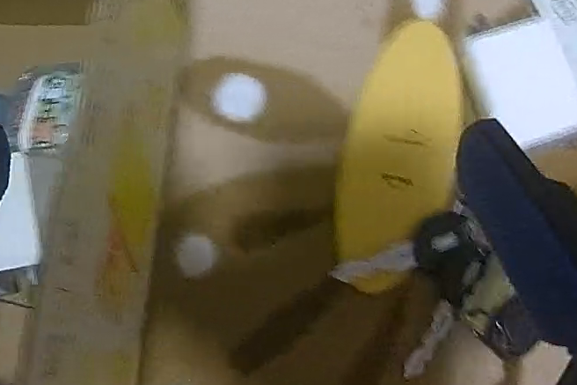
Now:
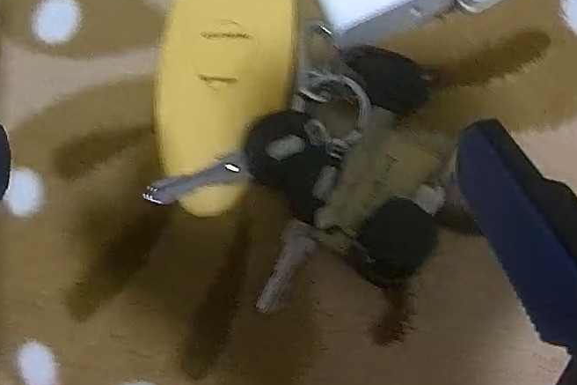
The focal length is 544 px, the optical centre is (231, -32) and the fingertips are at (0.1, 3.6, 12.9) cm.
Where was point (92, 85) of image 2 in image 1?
[272, 166]
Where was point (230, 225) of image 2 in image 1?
[388, 302]
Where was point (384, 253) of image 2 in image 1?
[512, 333]
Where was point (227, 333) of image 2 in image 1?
out of view
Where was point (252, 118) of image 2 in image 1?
[421, 216]
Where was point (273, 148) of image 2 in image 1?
[436, 242]
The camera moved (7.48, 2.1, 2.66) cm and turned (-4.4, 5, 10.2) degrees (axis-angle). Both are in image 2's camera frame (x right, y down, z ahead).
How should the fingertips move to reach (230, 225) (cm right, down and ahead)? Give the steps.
Same point in image 1: (388, 302)
Lens distortion: too large to triangulate
Estimated depth ≈ 18.8 cm
Right of the camera ≈ -0.1 cm
Down from the camera ≈ 9.6 cm
From the fingertips = (right, down, depth) - fingertips = (-0.1, 9.6, 18.8) - (0.1, 3.6, 12.9) = (-0.2, 6.0, 5.9) cm
Between the fingers? no
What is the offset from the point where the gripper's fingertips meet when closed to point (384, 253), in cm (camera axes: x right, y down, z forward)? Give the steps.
Same point in image 1: (512, 333)
Lens distortion: too large to triangulate
Estimated depth ≈ 16.1 cm
Right of the camera ≈ 5.2 cm
Down from the camera ≈ 9.6 cm
From the fingertips = (right, down, depth) - fingertips = (5.2, 9.6, 16.1) - (0.1, 3.6, 12.9) = (5.1, 6.0, 3.2) cm
Between the fingers? no
